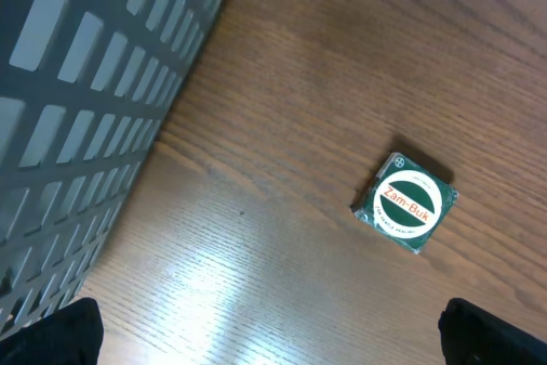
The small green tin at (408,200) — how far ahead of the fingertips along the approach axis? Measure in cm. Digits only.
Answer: 18.7
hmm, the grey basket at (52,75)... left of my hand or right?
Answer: left
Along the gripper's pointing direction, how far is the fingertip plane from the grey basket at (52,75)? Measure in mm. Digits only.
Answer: 58
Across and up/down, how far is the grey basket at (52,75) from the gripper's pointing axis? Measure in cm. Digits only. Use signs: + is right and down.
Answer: [-7.5, -5.6]
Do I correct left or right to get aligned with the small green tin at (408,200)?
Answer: right
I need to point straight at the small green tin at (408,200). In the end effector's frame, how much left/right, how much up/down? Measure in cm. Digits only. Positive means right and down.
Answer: [11.6, 5.8]
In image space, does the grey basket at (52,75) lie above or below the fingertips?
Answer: above
